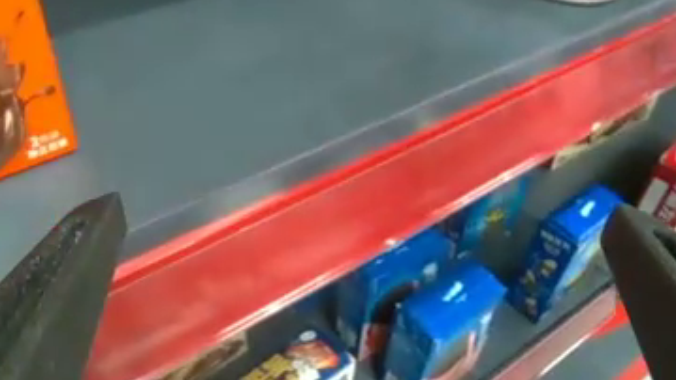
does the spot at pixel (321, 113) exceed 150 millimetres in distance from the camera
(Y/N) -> Y
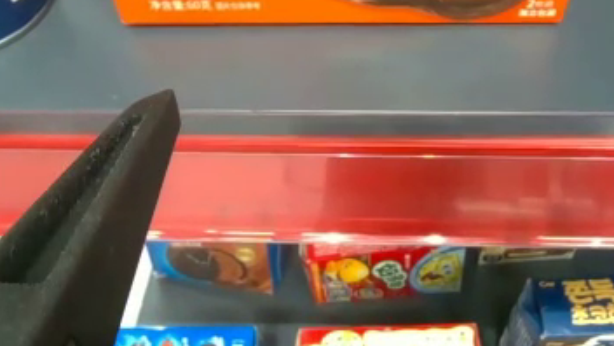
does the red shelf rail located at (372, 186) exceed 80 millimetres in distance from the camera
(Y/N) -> Y
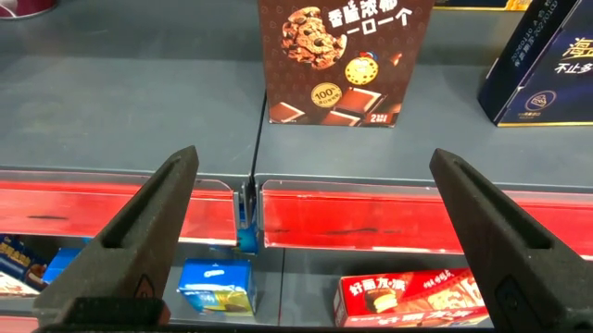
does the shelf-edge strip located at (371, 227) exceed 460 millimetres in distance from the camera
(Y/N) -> N
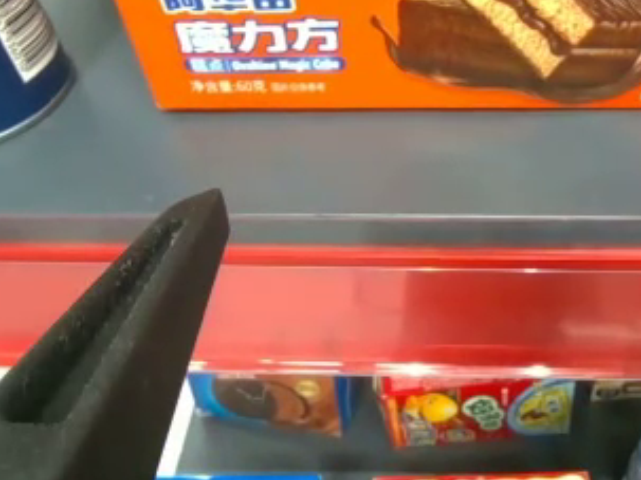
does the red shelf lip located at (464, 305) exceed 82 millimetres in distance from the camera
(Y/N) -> Y
